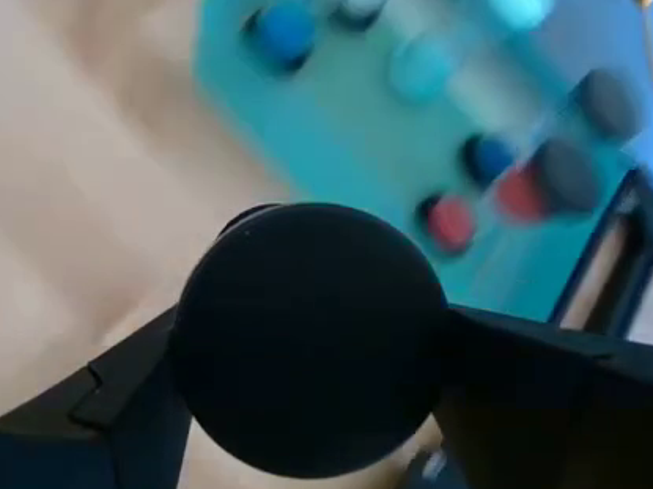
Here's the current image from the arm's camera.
> 20 inches: is the spot at pixel [65, 82] farther than that from the camera?
no
> In terms of depth, which comes first from the camera: the spot at pixel [455, 54] or the spot at pixel [150, 398]? Reply in plain English.
Comparing how far the spot at pixel [455, 54] and the spot at pixel [150, 398] are from the camera, the nearer is the spot at pixel [150, 398].
> how about the spot at pixel [483, 249], is it farther than 26 inches from the camera
no
> From the camera, how far is the spot at pixel [114, 118]? No need to be exact. Reply in plain English.
In camera coordinates, the spot at pixel [114, 118] has a depth of 10 inches.
> Given the spot at pixel [101, 274] and the spot at pixel [630, 327], return the one closer to the camera. Reply in plain English.
Out of the spot at pixel [101, 274] and the spot at pixel [630, 327], closest to the camera is the spot at pixel [101, 274].
> Distance between the spot at pixel [114, 118] and the spot at pixel [101, 274] please
No need to be exact. Reply in plain English.
Measured in 3D, the distance from the spot at pixel [114, 118] to the spot at pixel [101, 274] is 3 inches.
> What's the spatial distance between the spot at pixel [65, 82] and the spot at pixel [150, 398]? No need to be exact. Reply in plain English.
The vector from the spot at pixel [65, 82] to the spot at pixel [150, 398] has a length of 10 inches.
